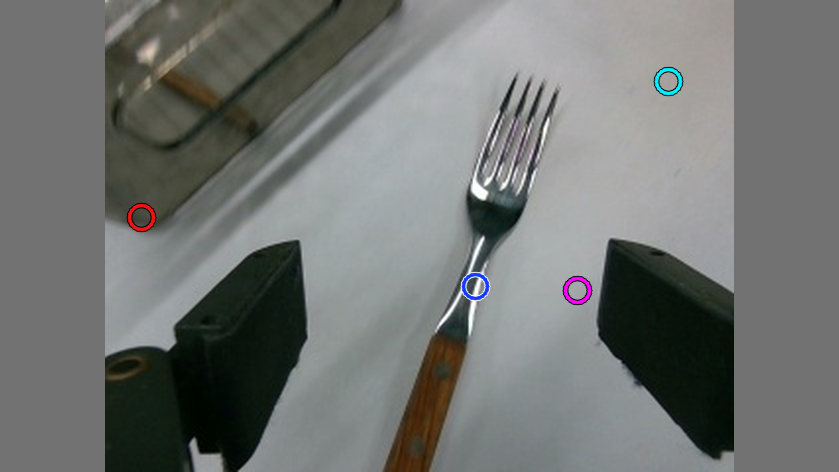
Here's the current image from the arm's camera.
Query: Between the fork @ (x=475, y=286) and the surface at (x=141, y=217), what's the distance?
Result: It comes to 12.8 cm.
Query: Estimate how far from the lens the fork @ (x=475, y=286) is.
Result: Estimated at 16.7 cm.
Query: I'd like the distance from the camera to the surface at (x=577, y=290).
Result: Depth: 16.7 cm.
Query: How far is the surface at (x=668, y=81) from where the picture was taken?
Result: That's 18.3 cm.
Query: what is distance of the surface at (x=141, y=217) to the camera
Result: The surface at (x=141, y=217) sits about 15.6 cm away.
